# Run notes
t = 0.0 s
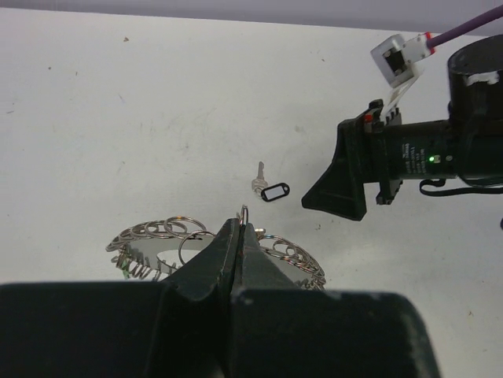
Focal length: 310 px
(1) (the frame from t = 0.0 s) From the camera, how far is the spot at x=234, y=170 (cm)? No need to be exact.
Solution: 48 cm
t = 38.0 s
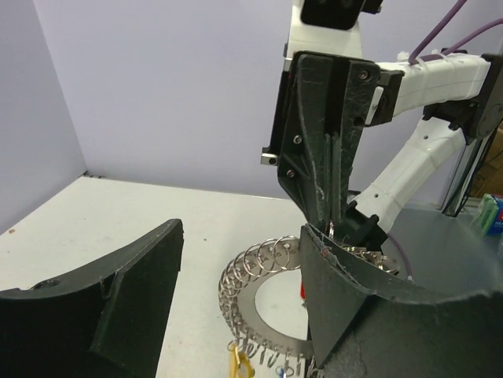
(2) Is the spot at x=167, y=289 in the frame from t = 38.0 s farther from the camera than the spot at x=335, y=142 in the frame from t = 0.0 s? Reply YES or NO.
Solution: NO
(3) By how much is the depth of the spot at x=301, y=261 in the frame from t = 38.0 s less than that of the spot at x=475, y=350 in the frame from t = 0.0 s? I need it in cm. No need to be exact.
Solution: 30 cm
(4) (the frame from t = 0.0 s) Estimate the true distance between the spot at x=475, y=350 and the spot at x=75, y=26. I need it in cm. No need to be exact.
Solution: 81 cm
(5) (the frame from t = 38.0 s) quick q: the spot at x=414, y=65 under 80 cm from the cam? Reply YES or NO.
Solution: YES
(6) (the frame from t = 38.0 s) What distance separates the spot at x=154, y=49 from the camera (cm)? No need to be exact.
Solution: 73 cm
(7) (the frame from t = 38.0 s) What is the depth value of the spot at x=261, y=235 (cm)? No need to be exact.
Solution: 69 cm
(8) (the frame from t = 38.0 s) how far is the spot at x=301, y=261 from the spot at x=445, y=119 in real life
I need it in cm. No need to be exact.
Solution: 46 cm
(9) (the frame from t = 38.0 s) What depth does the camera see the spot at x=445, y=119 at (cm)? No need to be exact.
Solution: 47 cm
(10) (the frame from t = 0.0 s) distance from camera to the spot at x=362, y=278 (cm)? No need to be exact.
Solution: 45 cm
